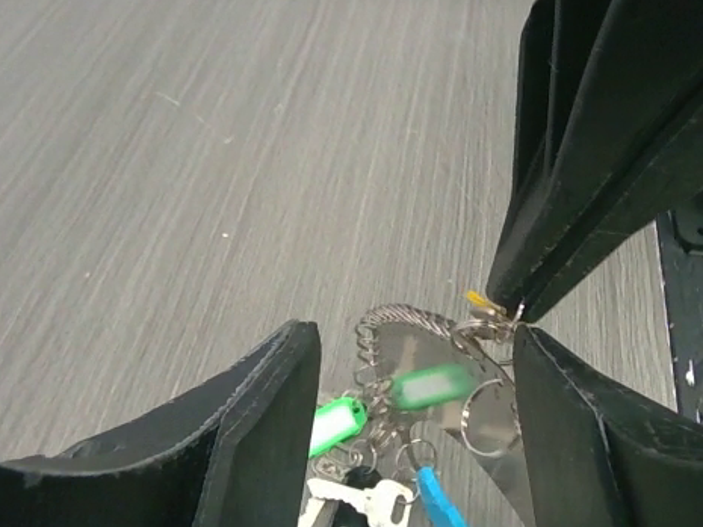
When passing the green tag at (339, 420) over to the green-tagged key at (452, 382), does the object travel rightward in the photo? yes
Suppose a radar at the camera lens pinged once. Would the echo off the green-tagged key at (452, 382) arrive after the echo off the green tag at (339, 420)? no
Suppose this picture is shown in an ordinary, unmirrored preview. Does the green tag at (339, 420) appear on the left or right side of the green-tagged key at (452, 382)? left
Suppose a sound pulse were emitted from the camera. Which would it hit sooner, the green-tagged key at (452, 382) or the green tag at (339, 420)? the green-tagged key
